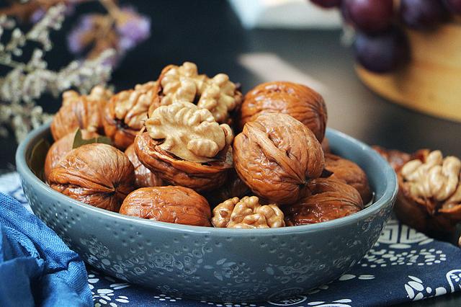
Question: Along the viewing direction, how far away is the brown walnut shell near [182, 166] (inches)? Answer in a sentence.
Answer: Along the camera's viewing axis, the brown walnut shell near [182, 166] is 16.2 inches out.

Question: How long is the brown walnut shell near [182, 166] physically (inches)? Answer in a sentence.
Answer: Measured along its longest side, the brown walnut shell near [182, 166] is about 1.6 inches.

